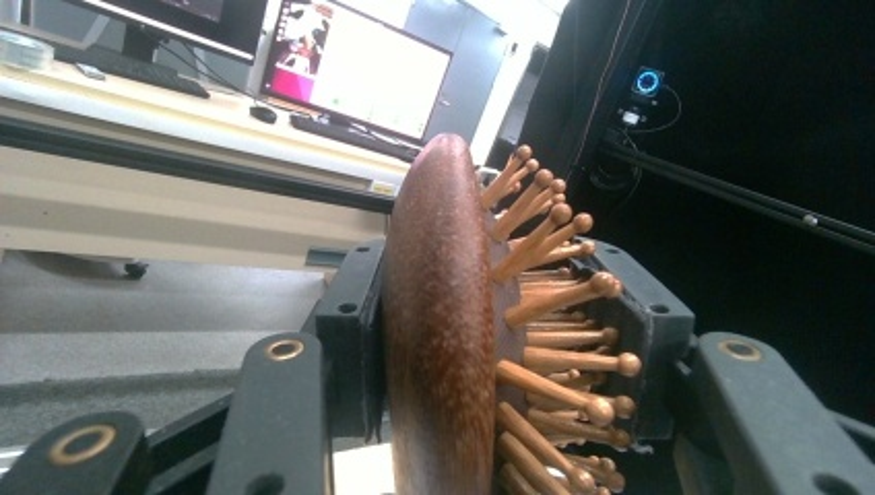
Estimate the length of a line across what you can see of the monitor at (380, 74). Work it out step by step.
True size ≈ 60.4 cm
Endpoints: (274, 40), (439, 93)
Size in pixels = √((439 - 274)² + (93 - 40)²) = 173 px
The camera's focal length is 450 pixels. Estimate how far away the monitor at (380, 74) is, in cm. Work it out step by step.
Depth = focal length · true size / size in pixels = 450 · 60.4 / 173 = 157.1 cm
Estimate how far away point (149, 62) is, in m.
1.374
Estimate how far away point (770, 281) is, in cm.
103.3
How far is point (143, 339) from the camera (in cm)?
136.7
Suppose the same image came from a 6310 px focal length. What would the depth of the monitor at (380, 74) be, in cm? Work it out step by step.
Depth = focal length · true size / size in pixels = 6310 · 60.4 / 173 = 2203.0 cm
